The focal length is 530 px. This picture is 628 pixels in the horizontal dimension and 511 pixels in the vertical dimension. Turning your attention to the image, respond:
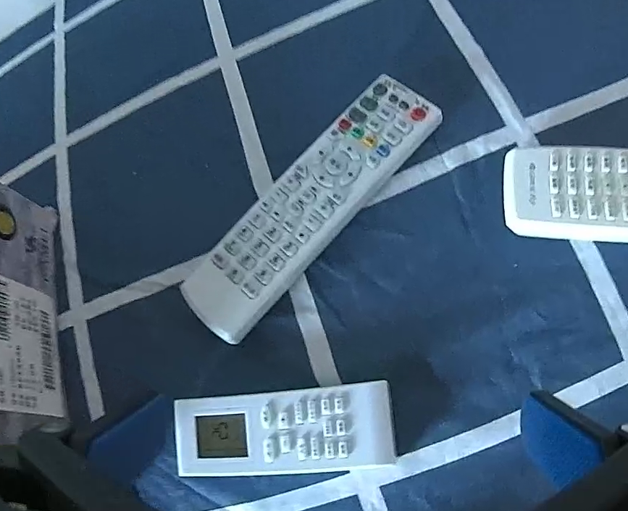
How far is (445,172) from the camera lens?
0.31 meters

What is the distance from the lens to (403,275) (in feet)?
0.99

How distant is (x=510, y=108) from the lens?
0.31 m

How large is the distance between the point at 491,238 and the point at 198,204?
0.19 metres

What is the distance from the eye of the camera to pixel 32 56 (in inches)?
18.63

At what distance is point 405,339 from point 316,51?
8.25 inches

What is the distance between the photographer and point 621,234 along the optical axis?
0.26 meters

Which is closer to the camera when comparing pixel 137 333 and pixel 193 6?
pixel 137 333

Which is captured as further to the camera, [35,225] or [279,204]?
[35,225]

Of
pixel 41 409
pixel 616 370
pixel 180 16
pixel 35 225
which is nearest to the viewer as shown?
pixel 616 370

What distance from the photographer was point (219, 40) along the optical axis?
1.299 ft

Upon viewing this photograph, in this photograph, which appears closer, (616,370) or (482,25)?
(616,370)

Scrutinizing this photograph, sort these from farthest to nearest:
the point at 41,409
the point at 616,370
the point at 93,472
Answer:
1. the point at 41,409
2. the point at 616,370
3. the point at 93,472

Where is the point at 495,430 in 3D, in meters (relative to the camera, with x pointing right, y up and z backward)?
(0.094, -0.091, -0.263)

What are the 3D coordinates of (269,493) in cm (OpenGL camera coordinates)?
(-2.6, -13.3, -28.6)

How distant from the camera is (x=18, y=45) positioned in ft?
1.61

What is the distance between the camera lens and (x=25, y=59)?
18.69 inches

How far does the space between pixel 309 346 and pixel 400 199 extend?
3.93 inches

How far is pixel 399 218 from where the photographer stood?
31.2cm

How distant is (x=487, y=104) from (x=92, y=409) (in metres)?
0.32

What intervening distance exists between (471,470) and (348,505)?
2.73 inches

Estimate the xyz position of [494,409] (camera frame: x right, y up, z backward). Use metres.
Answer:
(0.094, -0.080, -0.266)

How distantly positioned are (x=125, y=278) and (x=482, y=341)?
0.760ft
